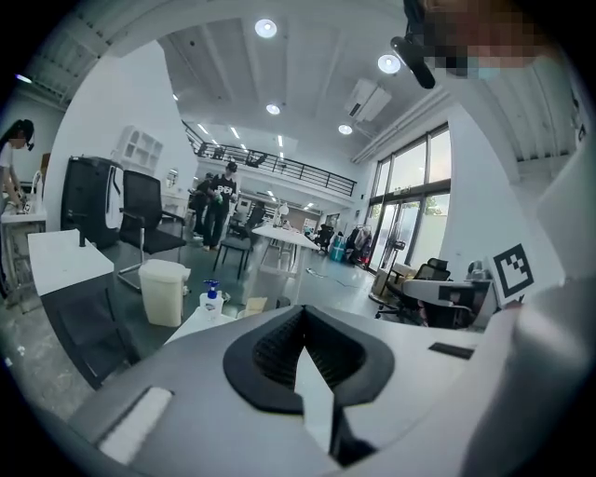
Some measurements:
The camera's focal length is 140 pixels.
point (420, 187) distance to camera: 277.8 centimeters
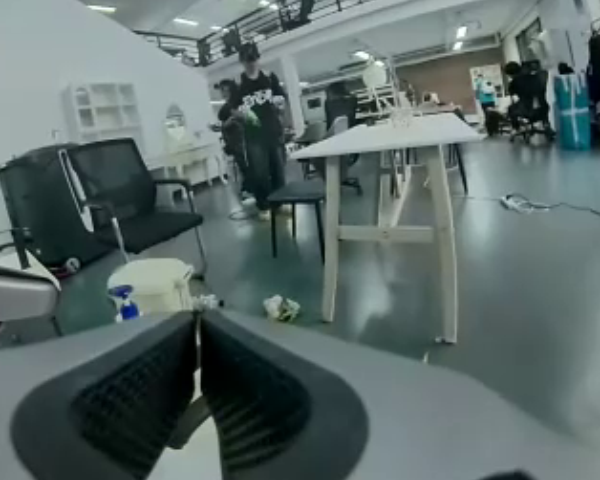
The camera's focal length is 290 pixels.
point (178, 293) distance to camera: 97.8 centimeters
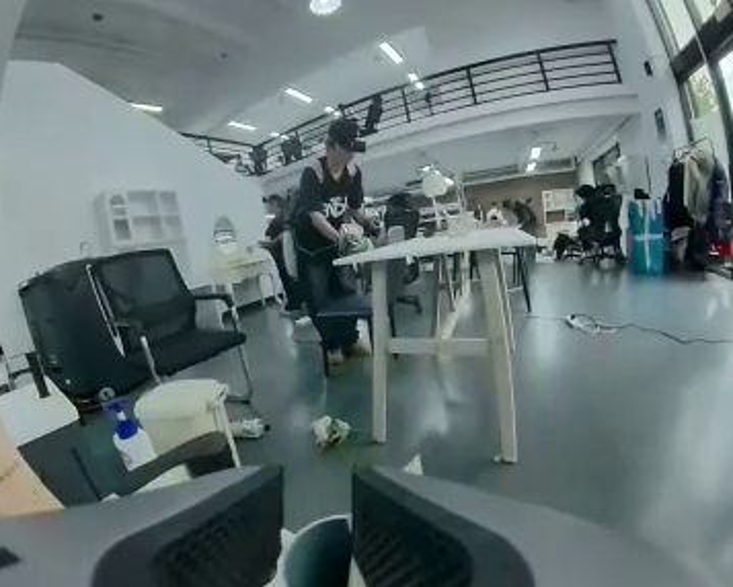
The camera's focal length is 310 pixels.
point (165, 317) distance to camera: 144.7 centimeters
